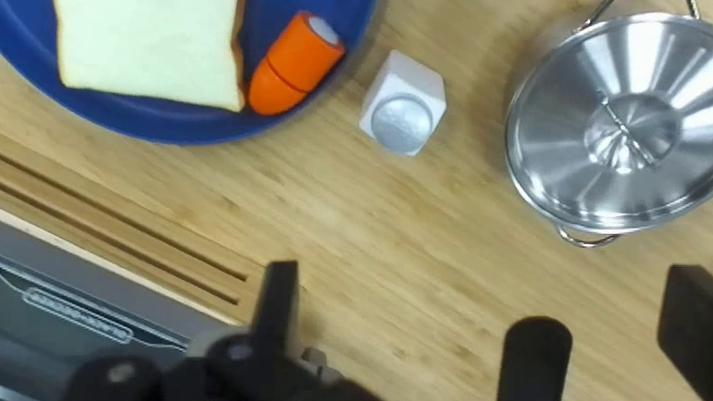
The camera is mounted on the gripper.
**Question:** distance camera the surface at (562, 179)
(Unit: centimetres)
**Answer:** The camera is 36.1 cm from the surface at (562, 179).

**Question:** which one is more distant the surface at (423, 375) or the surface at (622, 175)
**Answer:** The surface at (423, 375) is the more distant one.

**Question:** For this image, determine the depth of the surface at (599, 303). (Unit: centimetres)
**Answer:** Maybe 46.7 cm.

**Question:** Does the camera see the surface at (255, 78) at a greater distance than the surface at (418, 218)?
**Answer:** No.

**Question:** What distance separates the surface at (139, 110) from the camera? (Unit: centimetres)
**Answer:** Depth: 42.0 cm.

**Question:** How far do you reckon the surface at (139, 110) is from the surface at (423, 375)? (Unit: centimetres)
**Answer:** 28.9 cm or so.

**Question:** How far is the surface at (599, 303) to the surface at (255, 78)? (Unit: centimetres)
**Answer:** Around 28.1 cm, point to point.

